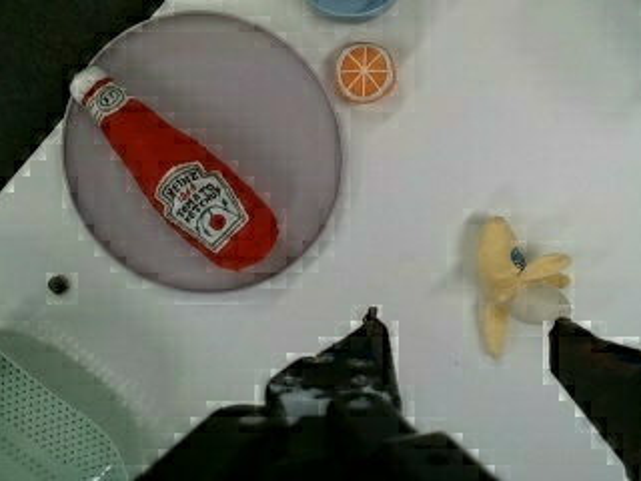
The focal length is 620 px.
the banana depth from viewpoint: 0.56 m
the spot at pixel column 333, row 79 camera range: 0.58 m
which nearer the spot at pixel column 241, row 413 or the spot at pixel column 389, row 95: the spot at pixel column 241, row 413
